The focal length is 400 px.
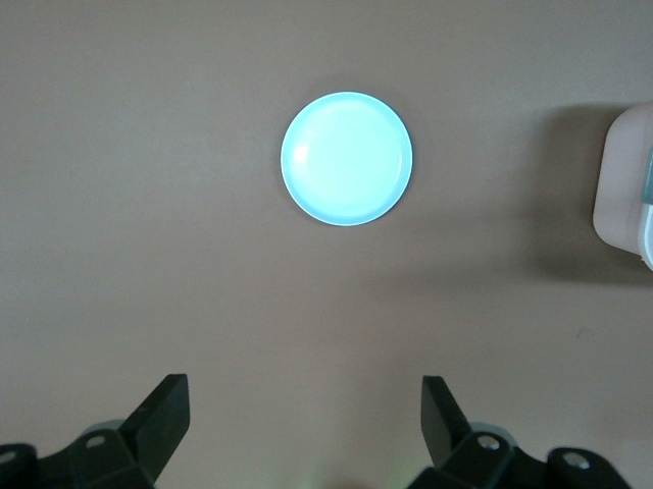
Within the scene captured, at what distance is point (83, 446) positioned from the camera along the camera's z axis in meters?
0.10

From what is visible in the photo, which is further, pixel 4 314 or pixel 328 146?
pixel 4 314

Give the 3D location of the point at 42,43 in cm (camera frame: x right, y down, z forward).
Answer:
(-41.5, -29.7, 56.7)

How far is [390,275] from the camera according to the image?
60.5cm

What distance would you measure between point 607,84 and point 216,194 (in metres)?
0.58

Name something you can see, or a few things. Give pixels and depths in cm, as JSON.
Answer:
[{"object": "box", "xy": [621, 195], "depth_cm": 49.0}, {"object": "blue plate", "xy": [347, 159], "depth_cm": 57.4}]

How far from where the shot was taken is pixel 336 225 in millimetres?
595

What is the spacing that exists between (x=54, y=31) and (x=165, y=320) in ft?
1.49

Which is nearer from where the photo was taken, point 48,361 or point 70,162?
point 70,162

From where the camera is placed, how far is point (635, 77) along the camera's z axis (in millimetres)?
541

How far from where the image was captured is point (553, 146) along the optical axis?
562 millimetres

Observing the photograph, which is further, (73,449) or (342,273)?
(342,273)

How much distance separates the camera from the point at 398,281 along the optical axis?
1.989 feet

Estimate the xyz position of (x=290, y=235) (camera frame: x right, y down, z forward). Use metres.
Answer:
(-0.060, -0.020, 0.601)

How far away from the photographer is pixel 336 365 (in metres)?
0.64

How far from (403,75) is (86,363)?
2.219ft

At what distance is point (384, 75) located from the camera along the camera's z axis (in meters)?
0.56

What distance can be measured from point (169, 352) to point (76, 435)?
0.776 ft
